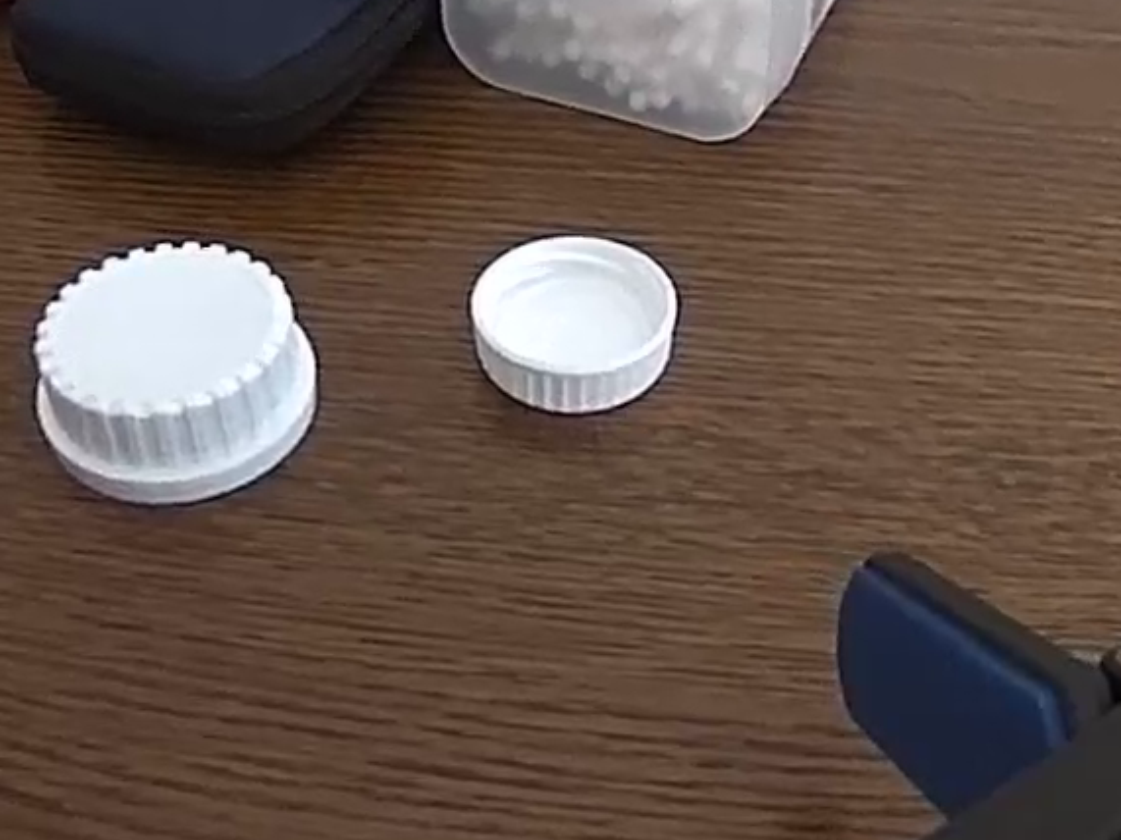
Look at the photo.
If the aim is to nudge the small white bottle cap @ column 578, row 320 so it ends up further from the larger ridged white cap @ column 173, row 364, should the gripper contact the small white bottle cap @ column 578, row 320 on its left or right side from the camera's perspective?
left

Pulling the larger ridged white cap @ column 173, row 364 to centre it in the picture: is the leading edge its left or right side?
right

